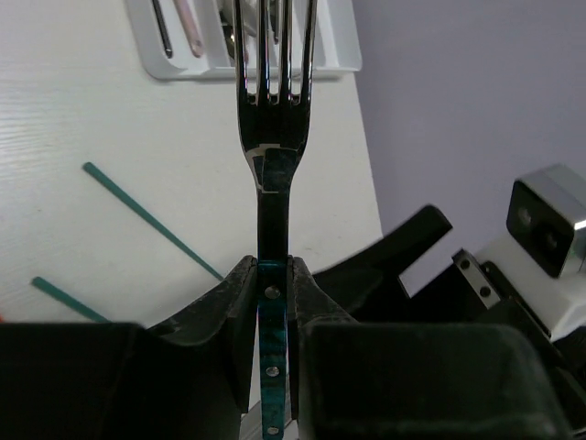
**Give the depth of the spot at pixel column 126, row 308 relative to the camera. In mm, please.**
I'd say 322 mm.

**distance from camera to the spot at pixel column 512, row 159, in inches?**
Maybe 22.6 in.

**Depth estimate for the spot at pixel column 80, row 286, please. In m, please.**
Somewhere near 0.293 m.

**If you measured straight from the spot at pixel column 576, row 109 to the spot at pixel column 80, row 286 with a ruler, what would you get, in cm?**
Looks like 65.7 cm.

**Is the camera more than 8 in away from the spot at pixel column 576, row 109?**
Yes.

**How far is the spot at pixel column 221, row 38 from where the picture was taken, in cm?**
Depth: 38.6 cm.

